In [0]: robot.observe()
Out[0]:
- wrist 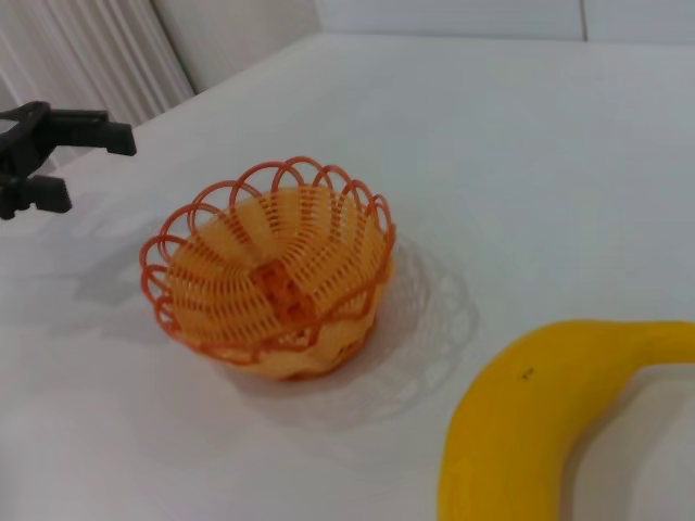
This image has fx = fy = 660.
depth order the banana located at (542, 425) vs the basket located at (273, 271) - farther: the basket
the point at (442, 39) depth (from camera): 635 mm
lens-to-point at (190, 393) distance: 317 mm
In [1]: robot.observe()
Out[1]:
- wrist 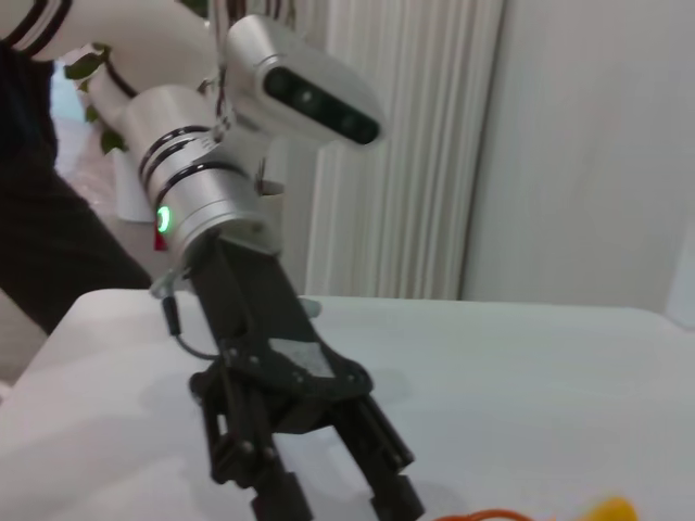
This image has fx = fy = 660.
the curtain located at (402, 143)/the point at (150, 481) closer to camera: the point at (150, 481)
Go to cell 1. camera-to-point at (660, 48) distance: 972 mm
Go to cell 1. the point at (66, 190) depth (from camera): 967 mm
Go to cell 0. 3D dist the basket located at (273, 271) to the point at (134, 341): 87 mm
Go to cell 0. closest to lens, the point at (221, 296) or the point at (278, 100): the point at (221, 296)
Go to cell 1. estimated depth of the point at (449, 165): 1714 mm
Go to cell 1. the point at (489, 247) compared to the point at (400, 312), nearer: the point at (400, 312)
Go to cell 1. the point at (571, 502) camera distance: 365 mm
